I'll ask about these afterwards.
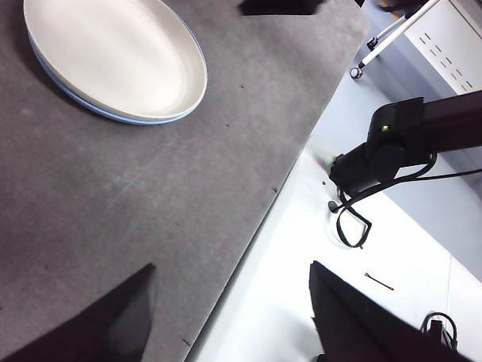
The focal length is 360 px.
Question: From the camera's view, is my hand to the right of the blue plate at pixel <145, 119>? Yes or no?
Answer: yes

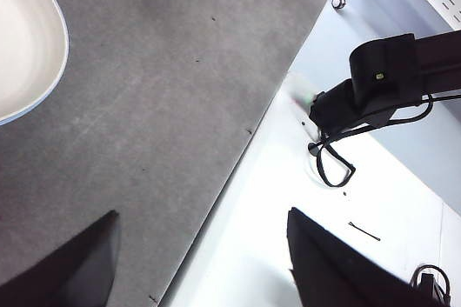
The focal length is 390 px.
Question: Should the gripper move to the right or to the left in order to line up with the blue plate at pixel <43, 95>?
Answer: left

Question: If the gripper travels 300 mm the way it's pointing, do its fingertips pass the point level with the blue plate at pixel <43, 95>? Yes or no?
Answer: yes

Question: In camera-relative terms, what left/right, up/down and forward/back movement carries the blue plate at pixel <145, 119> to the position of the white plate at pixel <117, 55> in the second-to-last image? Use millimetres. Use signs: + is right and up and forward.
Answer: [-39, 80, 29]

